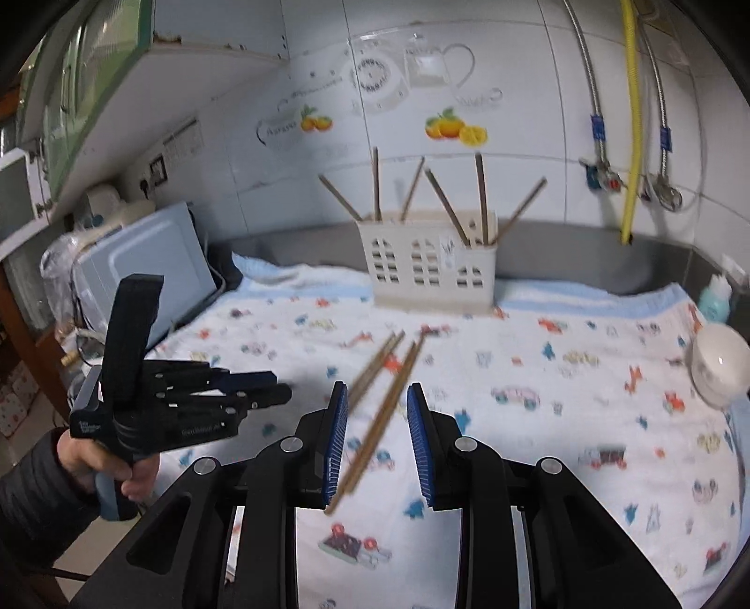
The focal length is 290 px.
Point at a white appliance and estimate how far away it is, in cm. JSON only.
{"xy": [162, 244], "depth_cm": 48.4}
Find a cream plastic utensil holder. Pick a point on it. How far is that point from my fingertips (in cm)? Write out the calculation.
Where the fingertips would meet: pixel (376, 398), depth ≈ 12.9 cm
Cream plastic utensil holder: pixel (420, 267), depth ≈ 39.5 cm
Forward = object depth - fingertip depth = 39.5 - 12.9 = 26.6 cm
Right of the fingertips ≈ 6.4 cm
Down from the fingertips ≈ -10.7 cm
Straight-line distance = sqrt(forward^2 + right^2 + down^2) = sqrt(26.6^2 + 6.4^2 + (-10.7)^2) = 29.4 cm
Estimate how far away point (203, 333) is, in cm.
49.4
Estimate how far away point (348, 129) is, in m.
0.424
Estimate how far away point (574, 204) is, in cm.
36.9
